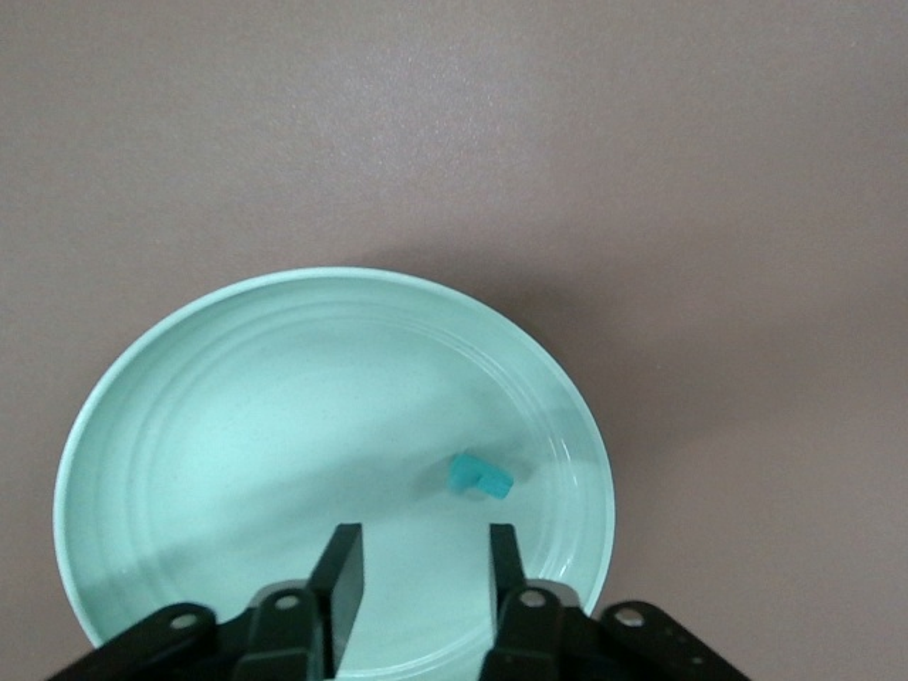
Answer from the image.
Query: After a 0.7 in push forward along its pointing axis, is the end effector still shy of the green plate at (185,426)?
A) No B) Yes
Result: B
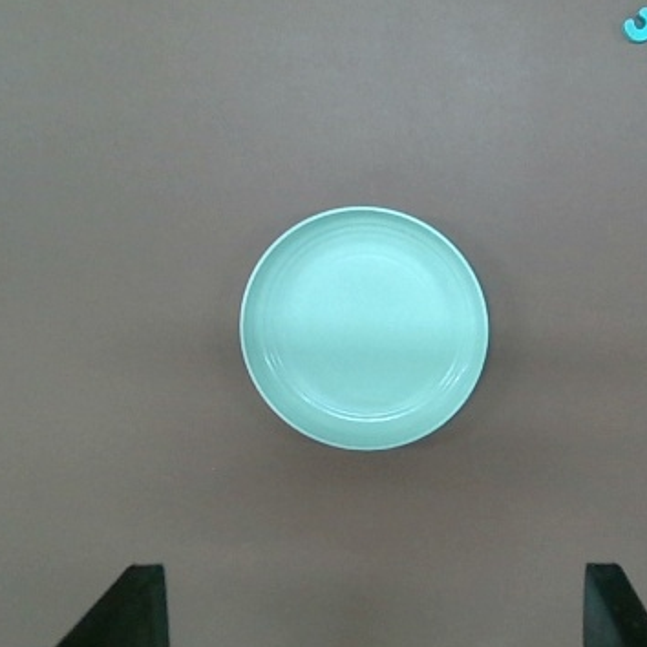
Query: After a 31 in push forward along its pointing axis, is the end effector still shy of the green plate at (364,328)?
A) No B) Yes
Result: A
